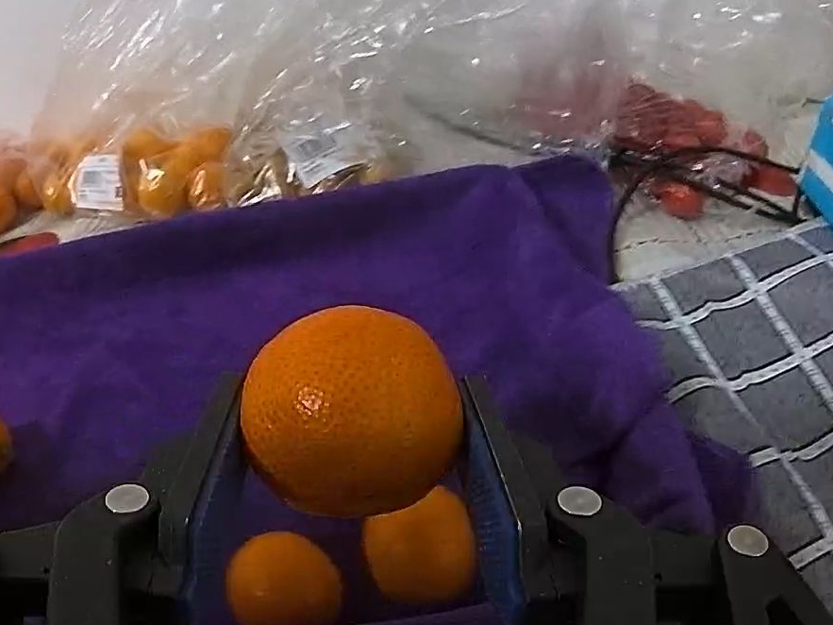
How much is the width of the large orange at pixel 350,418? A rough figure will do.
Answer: About 40 millimeters.
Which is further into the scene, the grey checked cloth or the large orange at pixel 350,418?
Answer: The grey checked cloth is further away.
